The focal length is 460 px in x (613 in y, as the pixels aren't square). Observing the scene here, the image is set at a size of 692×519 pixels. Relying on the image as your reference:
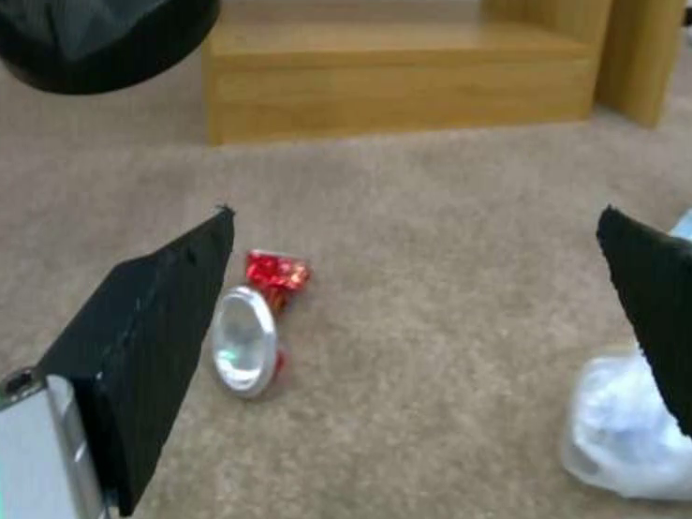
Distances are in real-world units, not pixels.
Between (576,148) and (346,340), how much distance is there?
45.2 centimetres

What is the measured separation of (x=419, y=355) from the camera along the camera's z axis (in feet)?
1.131

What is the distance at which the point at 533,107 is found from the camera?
0.670 metres

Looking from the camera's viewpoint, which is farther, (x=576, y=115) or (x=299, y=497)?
(x=576, y=115)

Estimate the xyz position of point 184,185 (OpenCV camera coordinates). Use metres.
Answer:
(-0.183, -0.064, 0.535)

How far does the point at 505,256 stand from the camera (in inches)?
17.16

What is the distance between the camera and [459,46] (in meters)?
0.630

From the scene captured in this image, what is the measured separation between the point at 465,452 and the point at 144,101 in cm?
65.1

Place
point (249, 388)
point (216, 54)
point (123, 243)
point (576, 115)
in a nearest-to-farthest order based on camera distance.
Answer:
1. point (249, 388)
2. point (123, 243)
3. point (216, 54)
4. point (576, 115)

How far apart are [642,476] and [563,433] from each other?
0.062m

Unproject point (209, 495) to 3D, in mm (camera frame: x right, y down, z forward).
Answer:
(-77, 100, 271)

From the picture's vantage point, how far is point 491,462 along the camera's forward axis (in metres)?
0.279

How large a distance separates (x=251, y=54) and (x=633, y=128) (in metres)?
0.592

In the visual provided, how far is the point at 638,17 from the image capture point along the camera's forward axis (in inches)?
26.16

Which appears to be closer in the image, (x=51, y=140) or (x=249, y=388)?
(x=249, y=388)

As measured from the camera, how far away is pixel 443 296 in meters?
0.393

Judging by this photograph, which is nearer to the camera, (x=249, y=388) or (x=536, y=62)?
(x=249, y=388)

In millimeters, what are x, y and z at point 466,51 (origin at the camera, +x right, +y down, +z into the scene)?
(171, -220, 617)

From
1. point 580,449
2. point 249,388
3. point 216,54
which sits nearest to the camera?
point 580,449

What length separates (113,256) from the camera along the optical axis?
440 mm

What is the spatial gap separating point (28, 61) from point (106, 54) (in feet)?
0.171

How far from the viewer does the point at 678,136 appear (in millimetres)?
669

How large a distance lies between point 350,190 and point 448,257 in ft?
0.473
